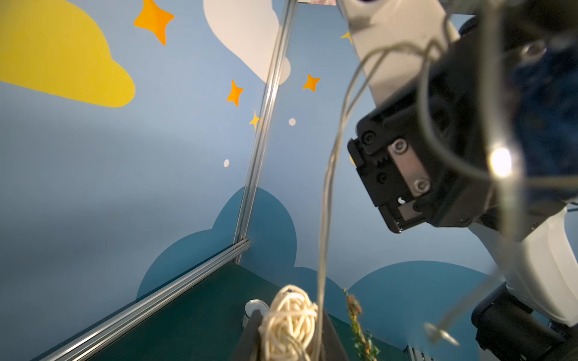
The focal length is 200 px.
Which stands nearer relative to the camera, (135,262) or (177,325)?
(135,262)

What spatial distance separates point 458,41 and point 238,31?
568mm

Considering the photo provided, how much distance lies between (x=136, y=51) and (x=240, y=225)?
1.986 feet

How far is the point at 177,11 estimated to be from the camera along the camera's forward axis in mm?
362

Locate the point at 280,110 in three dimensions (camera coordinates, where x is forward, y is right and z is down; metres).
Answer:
(0.719, -0.019, -0.277)

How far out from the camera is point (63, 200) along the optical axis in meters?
0.30

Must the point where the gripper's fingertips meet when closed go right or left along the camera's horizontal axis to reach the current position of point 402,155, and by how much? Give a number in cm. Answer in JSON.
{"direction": "right", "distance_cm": 6.0}

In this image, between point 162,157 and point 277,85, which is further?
point 277,85

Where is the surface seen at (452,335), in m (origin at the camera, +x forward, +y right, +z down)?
(0.640, 0.531, 0.421)

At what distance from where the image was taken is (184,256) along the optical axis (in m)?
0.60

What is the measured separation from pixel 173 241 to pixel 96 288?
0.17 meters

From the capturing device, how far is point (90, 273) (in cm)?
37.7

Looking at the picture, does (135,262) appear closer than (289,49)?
Yes

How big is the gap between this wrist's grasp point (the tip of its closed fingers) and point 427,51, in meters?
0.13

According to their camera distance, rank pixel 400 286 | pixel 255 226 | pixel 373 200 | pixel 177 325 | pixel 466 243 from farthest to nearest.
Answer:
1. pixel 255 226
2. pixel 400 286
3. pixel 466 243
4. pixel 177 325
5. pixel 373 200

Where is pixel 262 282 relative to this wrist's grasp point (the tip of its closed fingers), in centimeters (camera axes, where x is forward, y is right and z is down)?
(67.1, -8.6, 26.1)

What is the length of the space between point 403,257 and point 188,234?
0.67m

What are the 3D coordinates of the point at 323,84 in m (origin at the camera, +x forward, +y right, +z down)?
(0.657, 0.125, -0.332)

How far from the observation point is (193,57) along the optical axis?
1.370 feet

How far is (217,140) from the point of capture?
1.850 ft

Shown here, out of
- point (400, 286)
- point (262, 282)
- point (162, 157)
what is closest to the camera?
point (162, 157)

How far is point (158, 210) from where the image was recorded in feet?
1.54

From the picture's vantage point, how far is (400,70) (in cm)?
10.6

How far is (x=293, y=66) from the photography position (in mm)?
682

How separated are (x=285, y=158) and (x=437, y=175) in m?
0.65

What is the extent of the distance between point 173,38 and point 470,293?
38.09 inches

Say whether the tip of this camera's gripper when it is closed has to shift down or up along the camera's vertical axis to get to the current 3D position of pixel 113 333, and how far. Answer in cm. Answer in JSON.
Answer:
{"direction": "down", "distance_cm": 22.3}
